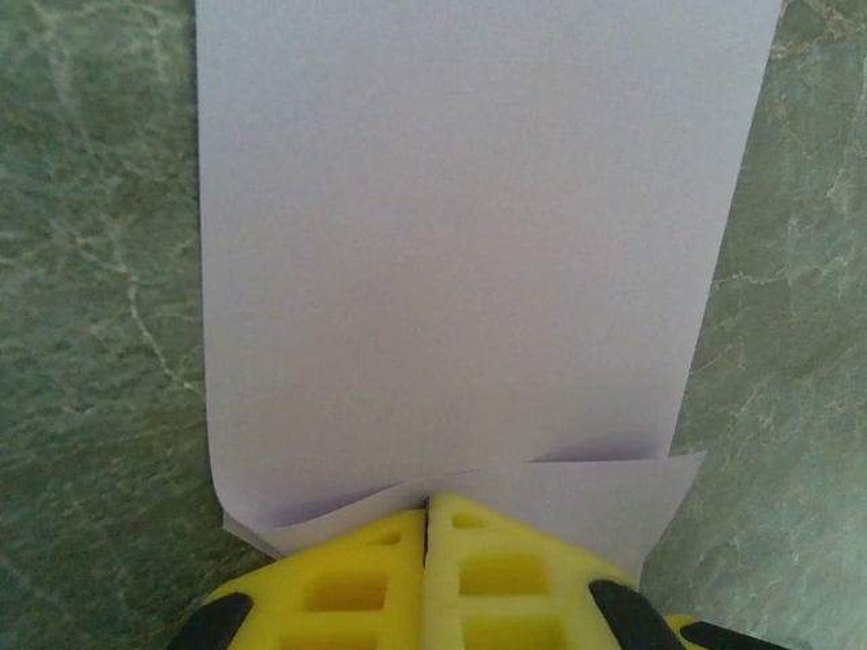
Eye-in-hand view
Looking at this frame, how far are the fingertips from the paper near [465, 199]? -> About 56 mm
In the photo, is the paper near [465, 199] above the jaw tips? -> Yes
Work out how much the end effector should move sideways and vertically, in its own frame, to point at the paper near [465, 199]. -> Right 4 mm; up 54 mm
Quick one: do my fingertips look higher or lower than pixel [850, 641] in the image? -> Higher
